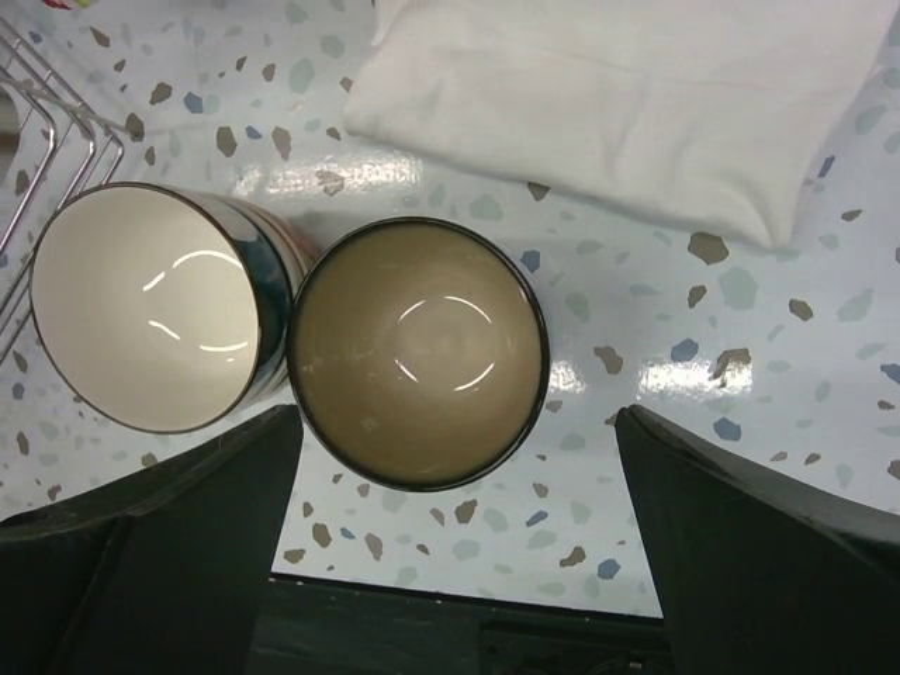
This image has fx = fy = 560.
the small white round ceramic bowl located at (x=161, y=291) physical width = 11.6 centimeters
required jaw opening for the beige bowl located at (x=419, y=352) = 12.0 centimeters
